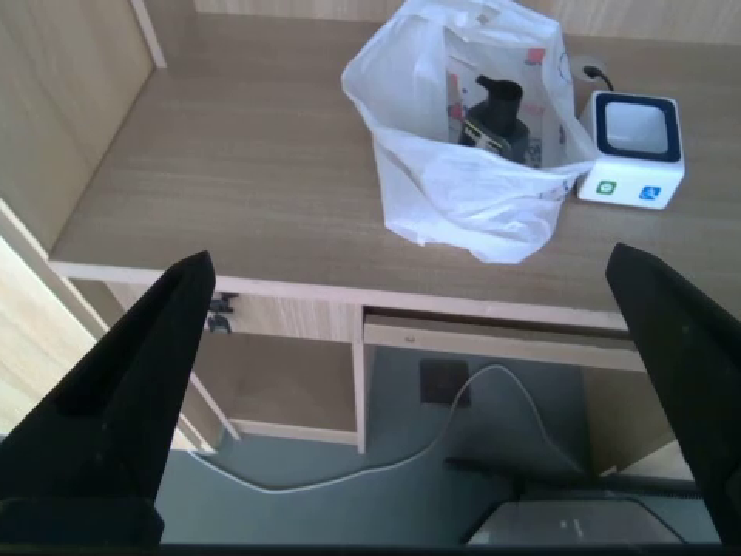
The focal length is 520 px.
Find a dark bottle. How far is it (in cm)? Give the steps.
Pixel: (493, 132)
Edge pixels: (471, 109), (526, 125)
Size in pixels = sqrt((526 - 471)^2 + (125 - 109)^2) = 57 px
Actual size ≈ 5.2 cm
Distance = focal length * actual size / size in pixels = 520 * 5.2 / 57 = 47.4 cm
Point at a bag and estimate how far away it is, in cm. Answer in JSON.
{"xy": [473, 201], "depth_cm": 45.0}
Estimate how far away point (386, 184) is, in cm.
50.1
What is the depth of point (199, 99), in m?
0.639
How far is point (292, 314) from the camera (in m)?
0.559
